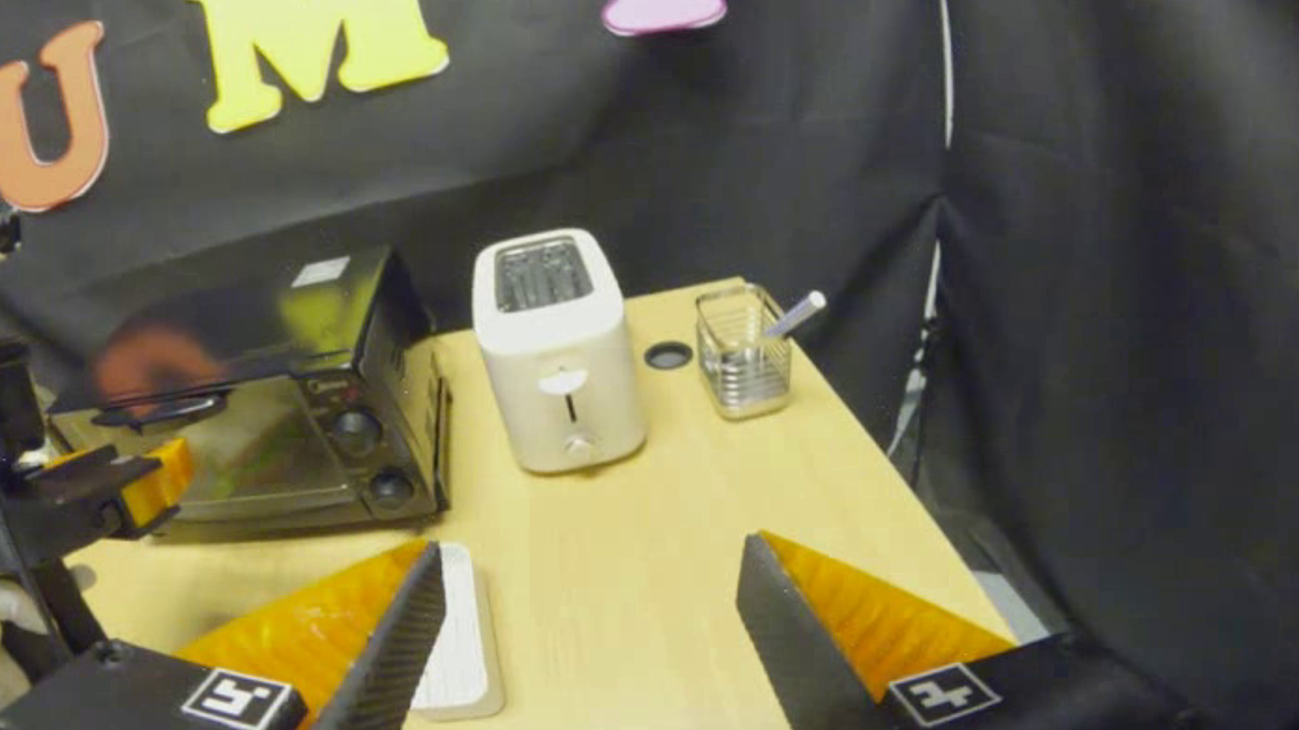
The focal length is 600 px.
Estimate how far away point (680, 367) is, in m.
0.647
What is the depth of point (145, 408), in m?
0.395
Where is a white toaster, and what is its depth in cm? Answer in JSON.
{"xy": [547, 300], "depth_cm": 49.7}
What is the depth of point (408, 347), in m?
0.539
